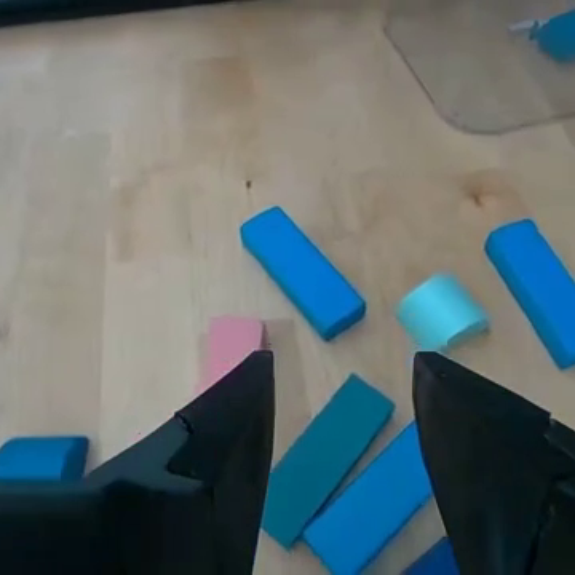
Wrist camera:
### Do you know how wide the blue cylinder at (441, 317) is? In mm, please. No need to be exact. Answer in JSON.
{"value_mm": 33}

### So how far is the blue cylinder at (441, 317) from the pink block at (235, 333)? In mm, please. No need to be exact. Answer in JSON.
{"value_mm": 95}

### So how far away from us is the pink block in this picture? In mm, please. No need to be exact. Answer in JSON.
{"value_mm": 239}

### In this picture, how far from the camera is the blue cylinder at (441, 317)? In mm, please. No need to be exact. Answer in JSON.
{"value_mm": 239}

